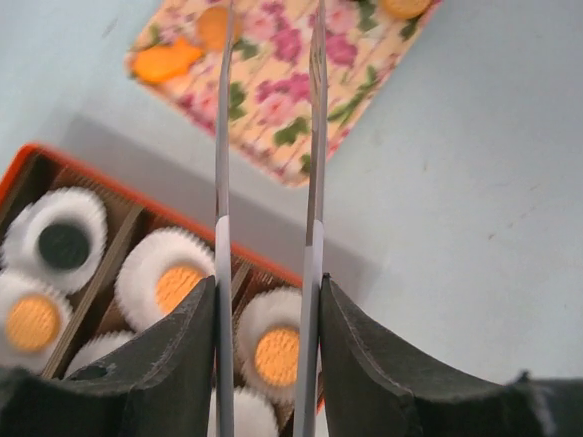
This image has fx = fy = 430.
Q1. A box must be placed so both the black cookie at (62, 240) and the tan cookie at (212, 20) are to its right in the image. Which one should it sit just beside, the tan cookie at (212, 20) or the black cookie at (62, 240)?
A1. the black cookie

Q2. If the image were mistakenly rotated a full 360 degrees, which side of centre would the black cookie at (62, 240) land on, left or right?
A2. left

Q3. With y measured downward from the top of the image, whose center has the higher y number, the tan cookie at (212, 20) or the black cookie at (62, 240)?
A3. the black cookie

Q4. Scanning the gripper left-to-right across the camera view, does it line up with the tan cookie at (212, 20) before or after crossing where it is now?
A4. before

